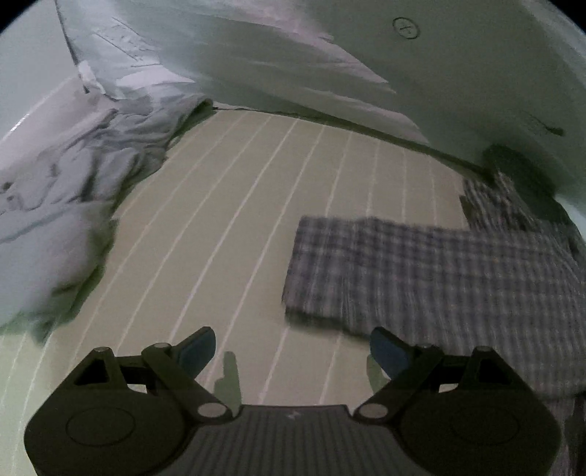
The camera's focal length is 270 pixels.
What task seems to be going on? The gripper seems to be handling a garment, perhaps to fold it.
Distance from camera to the green striped mat at pixel (227,220) minus distance to the dark plaid shirt at pixel (421,278): what is it (millimetres)? approx. 37 mm
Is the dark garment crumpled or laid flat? The dark garment is laid mostly flat.
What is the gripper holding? Nothing
